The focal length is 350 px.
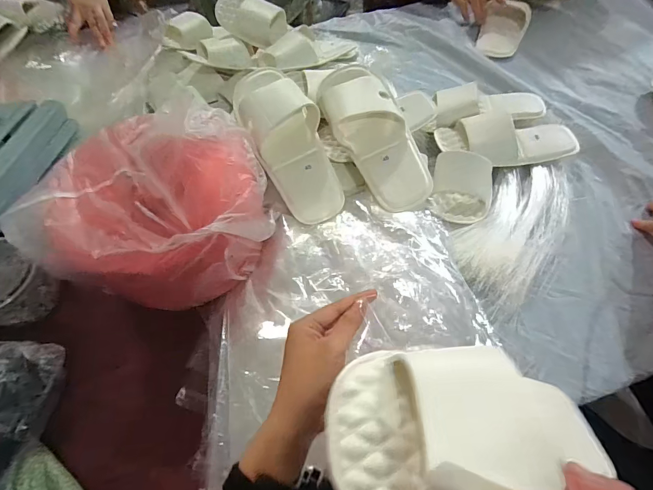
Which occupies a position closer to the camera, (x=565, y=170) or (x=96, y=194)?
(x=96, y=194)

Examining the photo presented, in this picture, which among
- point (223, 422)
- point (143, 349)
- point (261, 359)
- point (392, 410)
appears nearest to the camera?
point (392, 410)

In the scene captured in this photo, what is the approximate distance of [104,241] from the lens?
15.91 inches

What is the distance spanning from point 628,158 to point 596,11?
1.618ft

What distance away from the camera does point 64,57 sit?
75.8 cm

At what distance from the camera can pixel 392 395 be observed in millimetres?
268

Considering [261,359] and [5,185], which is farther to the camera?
[5,185]

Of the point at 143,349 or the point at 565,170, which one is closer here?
the point at 143,349

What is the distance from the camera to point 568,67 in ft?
2.41

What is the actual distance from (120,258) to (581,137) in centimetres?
74.2

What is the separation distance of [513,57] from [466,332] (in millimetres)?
696

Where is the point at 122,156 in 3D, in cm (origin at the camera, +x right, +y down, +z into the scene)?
(-27.4, -11.9, 47.0)

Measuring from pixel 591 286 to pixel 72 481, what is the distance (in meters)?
0.69

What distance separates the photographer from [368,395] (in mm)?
260

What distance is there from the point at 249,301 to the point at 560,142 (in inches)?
22.45

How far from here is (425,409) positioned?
0.24m

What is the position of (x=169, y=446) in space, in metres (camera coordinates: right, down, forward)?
(-0.187, 0.240, 0.418)

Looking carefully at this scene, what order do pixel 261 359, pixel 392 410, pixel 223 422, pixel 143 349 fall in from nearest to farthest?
pixel 392 410 → pixel 223 422 → pixel 261 359 → pixel 143 349

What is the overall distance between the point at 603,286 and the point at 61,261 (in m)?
0.70

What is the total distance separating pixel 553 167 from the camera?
58.6 centimetres

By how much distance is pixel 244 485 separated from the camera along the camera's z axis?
0.26 m

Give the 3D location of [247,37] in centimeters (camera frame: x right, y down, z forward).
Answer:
(-15.3, -40.3, 68.1)

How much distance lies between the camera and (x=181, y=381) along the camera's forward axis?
1.463 ft
